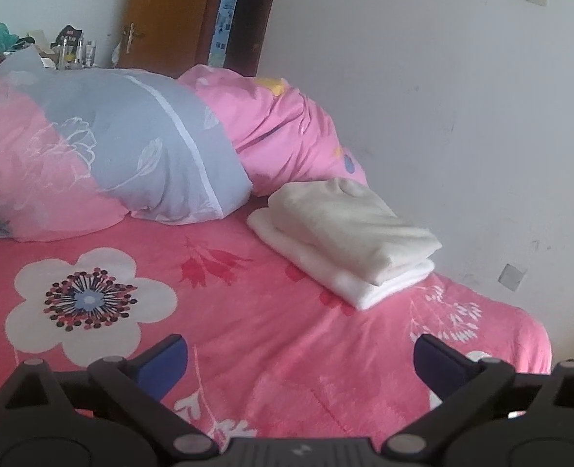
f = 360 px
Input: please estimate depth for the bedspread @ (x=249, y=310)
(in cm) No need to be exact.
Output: I'd estimate 50 cm.
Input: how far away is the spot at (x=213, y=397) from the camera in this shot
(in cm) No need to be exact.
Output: Depth: 35 cm.
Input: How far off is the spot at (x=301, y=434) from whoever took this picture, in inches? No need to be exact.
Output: Its depth is about 13 in.
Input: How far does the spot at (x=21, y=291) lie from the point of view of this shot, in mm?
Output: Roughly 413 mm.
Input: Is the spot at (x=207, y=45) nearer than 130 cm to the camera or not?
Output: no
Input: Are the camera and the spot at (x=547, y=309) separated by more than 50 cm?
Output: yes
